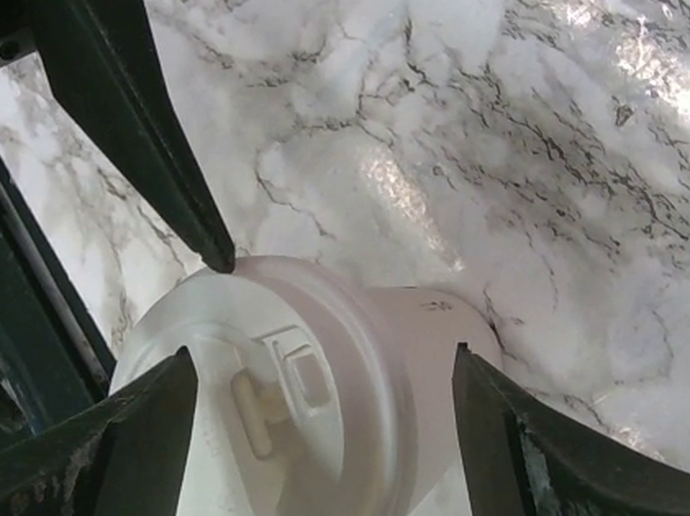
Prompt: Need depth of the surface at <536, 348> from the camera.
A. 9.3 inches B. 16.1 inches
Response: A. 9.3 inches

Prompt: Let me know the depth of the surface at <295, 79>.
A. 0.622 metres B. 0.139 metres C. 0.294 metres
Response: C. 0.294 metres

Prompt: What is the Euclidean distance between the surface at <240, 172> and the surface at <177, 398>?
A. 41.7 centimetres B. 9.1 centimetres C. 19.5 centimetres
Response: C. 19.5 centimetres

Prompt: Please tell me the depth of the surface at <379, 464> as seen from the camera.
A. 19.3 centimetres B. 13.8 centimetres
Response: B. 13.8 centimetres

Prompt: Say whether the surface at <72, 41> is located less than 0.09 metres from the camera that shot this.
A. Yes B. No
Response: B. No

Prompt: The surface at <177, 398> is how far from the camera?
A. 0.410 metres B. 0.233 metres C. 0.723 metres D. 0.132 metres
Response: D. 0.132 metres

